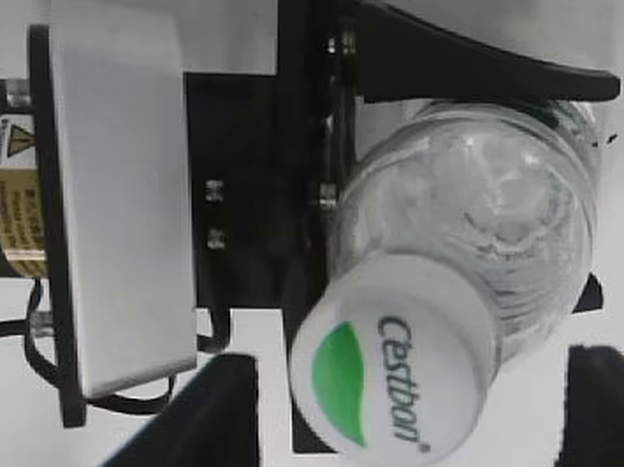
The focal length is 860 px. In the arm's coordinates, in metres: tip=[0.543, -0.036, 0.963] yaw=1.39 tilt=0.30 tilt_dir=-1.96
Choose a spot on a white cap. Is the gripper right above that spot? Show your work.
White cap: pixel (394, 352)
Spot straight below the gripper: (429, 379)
Error right in the image ≈ -0.006 m
Error up in the image ≈ 0.004 m
Image right, in the arm's axes = (cos(yaw), sin(yaw)) = (cos(1.39), sin(1.39)) = (0.180, 0.984)
Image up, in the arm's axes = (-sin(yaw), cos(yaw)) = (-0.984, 0.180)
Move = error right * image right + error up * image up = -0.006 * (0.180, 0.984) + 0.004 * (-0.984, 0.180) = (-0.005, -0.005) m
Target = tip + move = (0.543, -0.036) + (-0.005, -0.005) = (0.538, -0.041) m
Length of the move = sqrt((-0.005)^2 + (-0.005)^2) = 0.007 m
Lined up (within 0.02 m)? 0.007 < 0.02, so yes
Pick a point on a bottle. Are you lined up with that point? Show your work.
Bottle: pixel (464, 220)
Spot straight below the gripper: (429, 379)
Error right in the image ≈ -0.008 m (measured in the arm's xy plane; from this camera angle, the point appears right of the landing spot)
Error up in the image ≈ 0.004 m
Image right, in the arm's axes = (cos(yaw), sin(yaw)) = (cos(1.39), sin(1.39)) = (0.180, 0.984)
Image up, in the arm's axes = (-sin(yaw), cos(yaw)) = (-0.984, 0.180)
Move = error right * image right + error up * image up = -0.008 * (0.180, 0.984) + 0.004 * (-0.984, 0.180) = (-0.005, -0.007) m
Target = tip + move = (0.543, -0.036) + (-0.005, -0.007) = (0.538, -0.043) m
Length of the move = sqrt((-0.005)^2 + (-0.007)^2) = 0.009 m
Lined up (within 0.02 m)? 0.009 < 0.02, so yes
